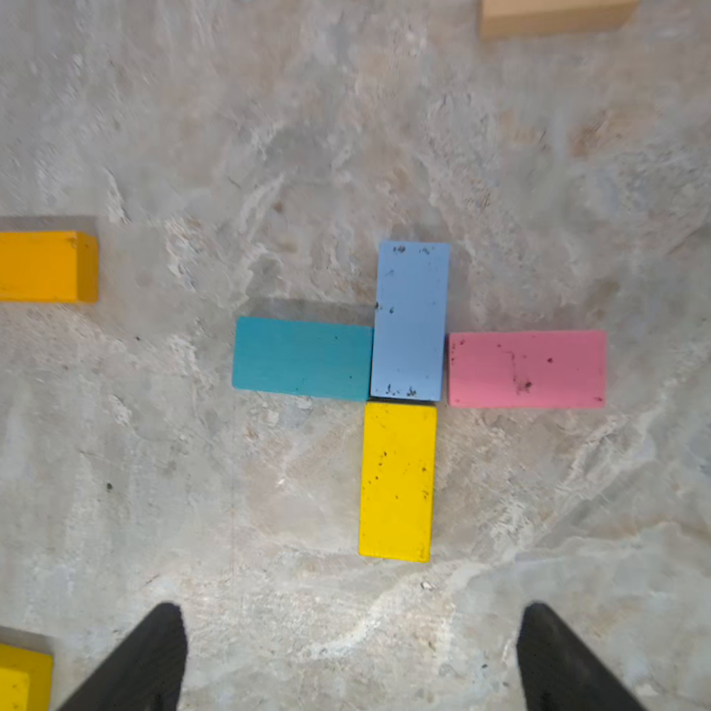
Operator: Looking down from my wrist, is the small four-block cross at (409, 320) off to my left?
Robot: nope
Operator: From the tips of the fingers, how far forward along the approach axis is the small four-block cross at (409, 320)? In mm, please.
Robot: 118 mm
